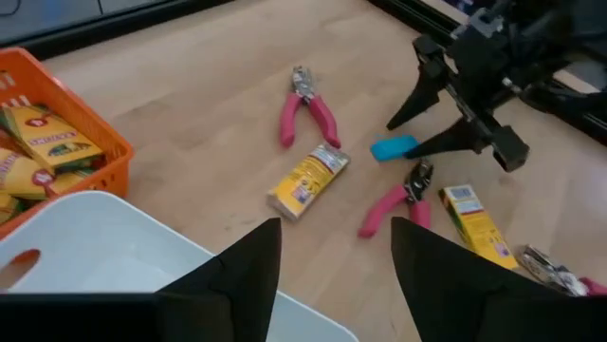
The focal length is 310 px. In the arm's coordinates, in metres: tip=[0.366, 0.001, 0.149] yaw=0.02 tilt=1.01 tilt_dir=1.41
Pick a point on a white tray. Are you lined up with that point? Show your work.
White tray: pixel (95, 247)
Spot straight below the gripper: (264, 319)
Gap right in the image ≈ -0.127 m
Gap up in the image ≈ 0.040 m
Image right, in the arm's axes = (cos(yaw), sin(yaw)) = (cos(0.02), sin(0.02)) = (1.000, 0.020)
Image up, in the arm's axes = (-sin(yaw), cos(yaw)) = (-0.020, 1.000)
Move = gap right * image right + gap up * image up = -0.127 * (1.000, 0.020) + 0.040 * (-0.020, 1.000) = (-0.128, 0.037) m
Target = tip + move = (0.366, 0.001) + (-0.128, 0.037) = (0.238, 0.038) m
Length of the move = sqrt((-0.128)^2 + 0.037^2) = 0.133 m
Lined up (within 0.02 m)? 0.133 >= 0.02, so no
